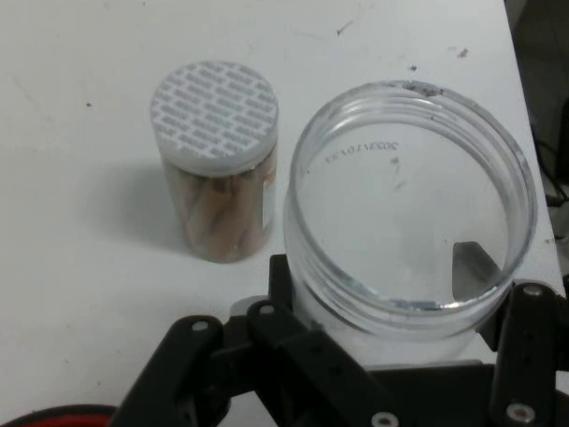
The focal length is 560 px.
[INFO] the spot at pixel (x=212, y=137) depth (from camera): 10.7 in
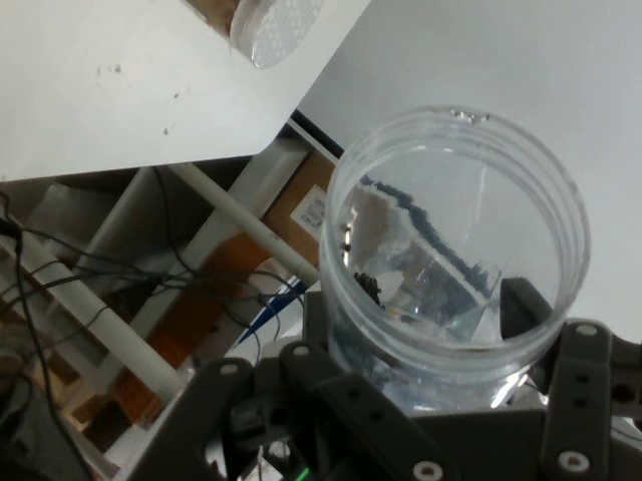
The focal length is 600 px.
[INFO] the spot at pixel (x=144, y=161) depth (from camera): 23.9 in
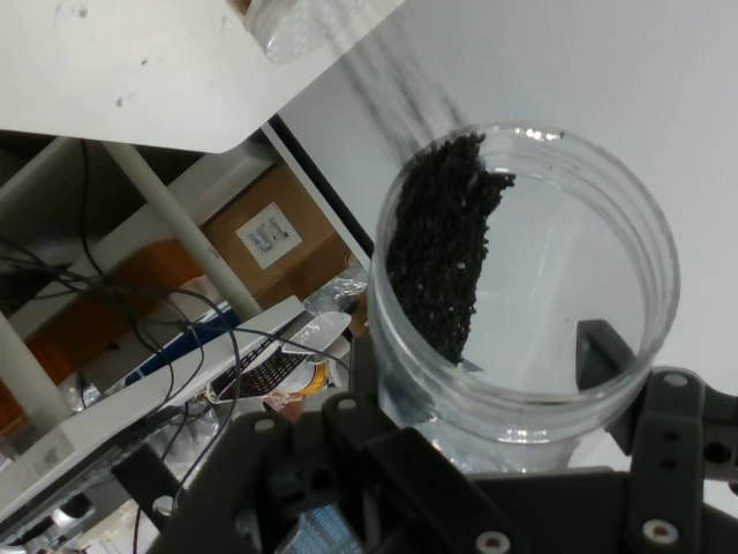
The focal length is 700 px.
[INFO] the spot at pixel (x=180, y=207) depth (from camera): 47.3 in
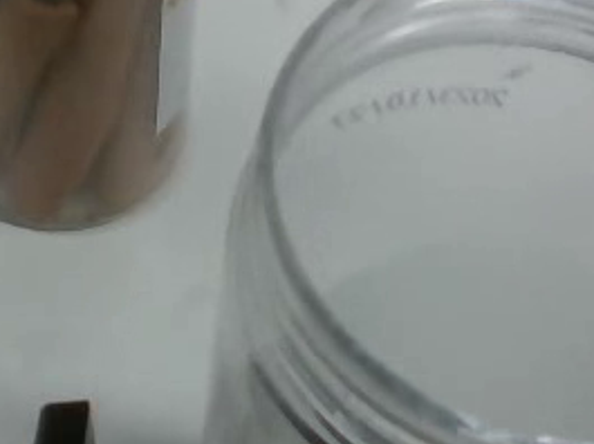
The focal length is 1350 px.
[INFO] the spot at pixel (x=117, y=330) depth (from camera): 12.6 in
